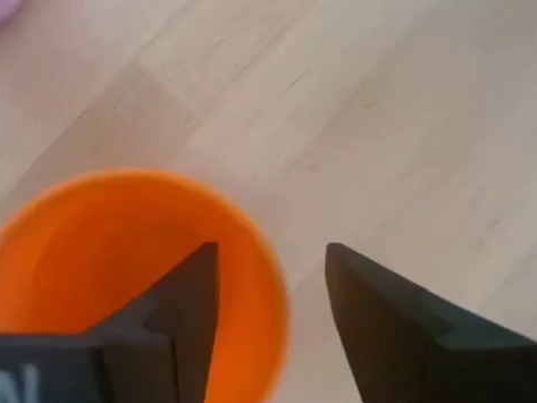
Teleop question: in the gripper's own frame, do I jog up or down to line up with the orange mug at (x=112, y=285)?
down

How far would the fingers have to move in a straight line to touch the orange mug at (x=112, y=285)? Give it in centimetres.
9.3 centimetres

